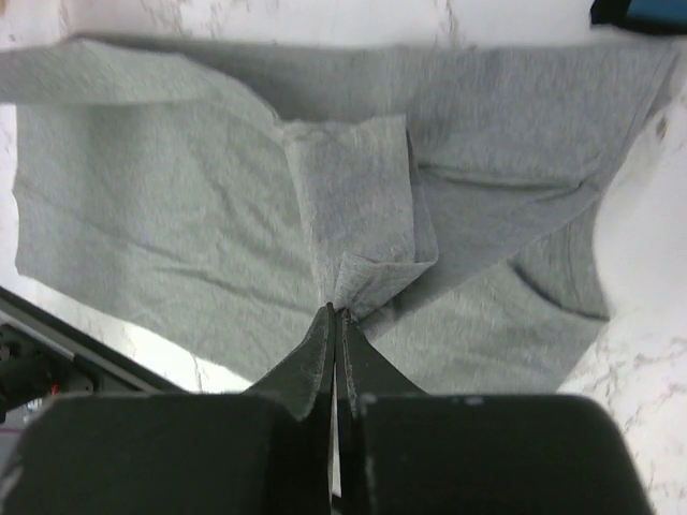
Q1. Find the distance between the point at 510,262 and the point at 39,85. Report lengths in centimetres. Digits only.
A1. 49.9

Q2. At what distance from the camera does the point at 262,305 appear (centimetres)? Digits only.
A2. 40.2

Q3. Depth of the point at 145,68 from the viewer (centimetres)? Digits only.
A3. 38.3

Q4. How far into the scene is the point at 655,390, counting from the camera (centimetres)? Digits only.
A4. 28.3

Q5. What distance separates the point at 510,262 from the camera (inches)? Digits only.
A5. 12.0

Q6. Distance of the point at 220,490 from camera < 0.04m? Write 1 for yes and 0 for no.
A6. 1

